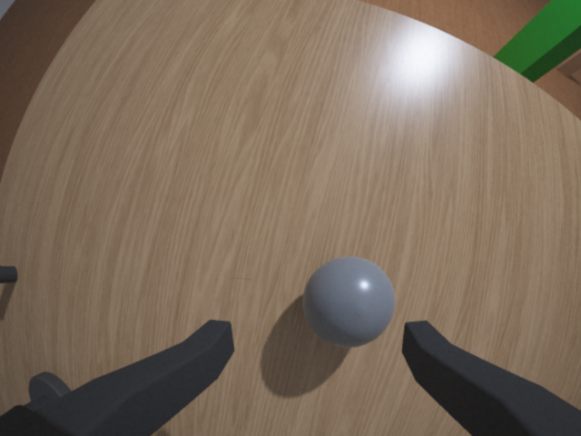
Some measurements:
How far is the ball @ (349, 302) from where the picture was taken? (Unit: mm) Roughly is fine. 156
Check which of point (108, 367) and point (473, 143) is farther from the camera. point (473, 143)
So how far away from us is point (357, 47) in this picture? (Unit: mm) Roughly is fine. 254
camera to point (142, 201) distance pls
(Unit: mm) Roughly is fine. 229
